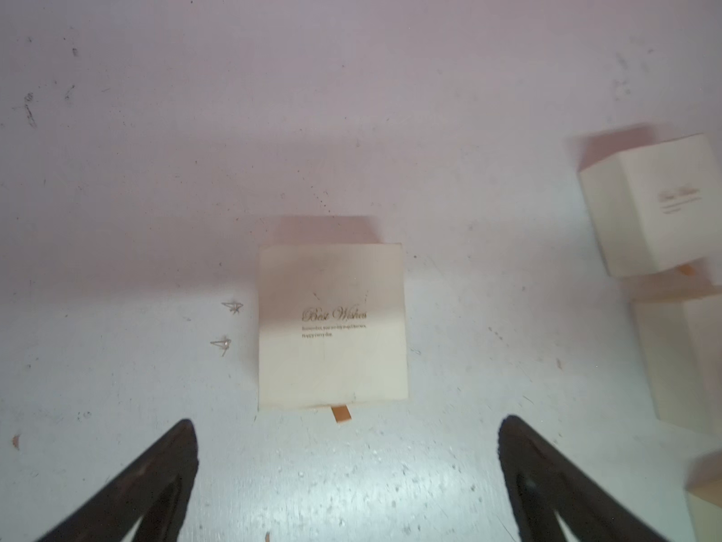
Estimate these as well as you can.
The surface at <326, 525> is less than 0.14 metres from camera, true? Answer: No.
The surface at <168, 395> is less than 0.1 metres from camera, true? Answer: No.
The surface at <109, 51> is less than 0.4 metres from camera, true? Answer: Yes.
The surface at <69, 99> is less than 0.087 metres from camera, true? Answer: No.
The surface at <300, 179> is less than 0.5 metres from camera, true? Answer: Yes.
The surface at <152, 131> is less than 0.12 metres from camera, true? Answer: No.
